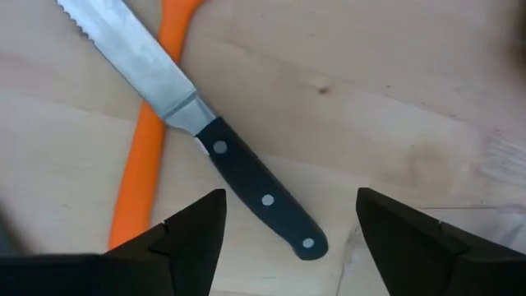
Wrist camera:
In the end effector's frame, what displacement reaches the orange utensil at (148, 156) in meters? Digits only. Use signs: + is right and up and forward. Answer: -0.067, 0.009, 0.023
So is the black-handled serrated knife at (247, 178) left of the fingers, or right of them? Answer: left
Compute the depth of the black-handled serrated knife at (247, 178) in camera coordinates. Use meters. Digits only. Answer: 0.127
